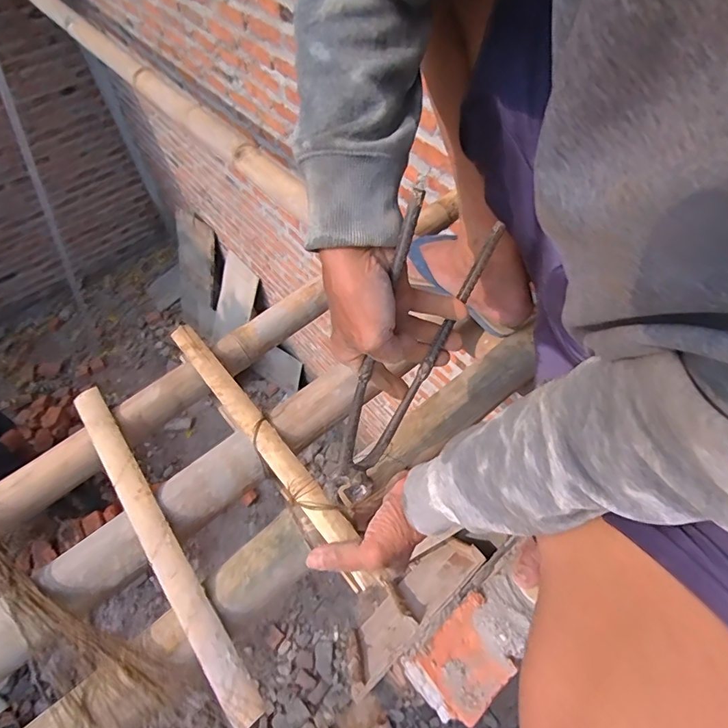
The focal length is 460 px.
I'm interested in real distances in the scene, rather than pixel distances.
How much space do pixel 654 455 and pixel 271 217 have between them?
2.106 metres

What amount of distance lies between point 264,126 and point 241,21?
1.004 feet

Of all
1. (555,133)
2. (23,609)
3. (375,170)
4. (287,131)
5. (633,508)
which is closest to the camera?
(555,133)

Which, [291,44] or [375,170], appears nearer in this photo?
[375,170]

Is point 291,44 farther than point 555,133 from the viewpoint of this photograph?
Yes

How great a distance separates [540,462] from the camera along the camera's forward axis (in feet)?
0.982

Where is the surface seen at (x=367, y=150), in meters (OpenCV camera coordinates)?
(0.002, -0.147, 0.312)

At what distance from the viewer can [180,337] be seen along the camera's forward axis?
610 millimetres

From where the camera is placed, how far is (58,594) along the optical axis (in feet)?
1.498

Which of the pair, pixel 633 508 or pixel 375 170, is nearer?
pixel 633 508

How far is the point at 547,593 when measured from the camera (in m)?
0.290

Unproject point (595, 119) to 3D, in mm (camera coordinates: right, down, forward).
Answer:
(101, -106, 196)

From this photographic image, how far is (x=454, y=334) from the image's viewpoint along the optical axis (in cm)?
44.1

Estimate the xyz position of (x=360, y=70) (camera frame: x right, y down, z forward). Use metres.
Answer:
(-0.002, -0.195, 0.301)

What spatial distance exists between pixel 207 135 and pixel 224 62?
2.209ft

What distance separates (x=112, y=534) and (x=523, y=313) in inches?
21.03

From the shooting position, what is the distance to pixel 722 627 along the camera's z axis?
0.222 meters

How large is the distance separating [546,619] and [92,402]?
531mm

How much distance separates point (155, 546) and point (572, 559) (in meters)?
0.382

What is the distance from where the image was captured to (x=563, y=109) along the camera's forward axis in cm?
20.1

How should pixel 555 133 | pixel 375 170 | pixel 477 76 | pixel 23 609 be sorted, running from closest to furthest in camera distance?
pixel 555 133, pixel 375 170, pixel 477 76, pixel 23 609

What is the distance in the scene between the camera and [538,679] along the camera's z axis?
9.86 inches

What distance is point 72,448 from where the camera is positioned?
21.59 inches
